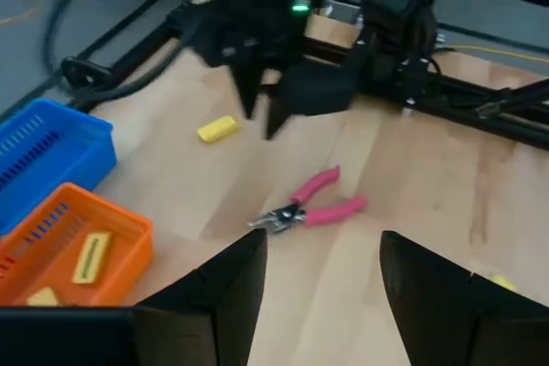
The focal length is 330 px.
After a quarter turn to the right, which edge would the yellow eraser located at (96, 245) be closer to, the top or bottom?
top
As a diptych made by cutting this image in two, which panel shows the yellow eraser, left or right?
left
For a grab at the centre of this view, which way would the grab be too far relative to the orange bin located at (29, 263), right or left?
right
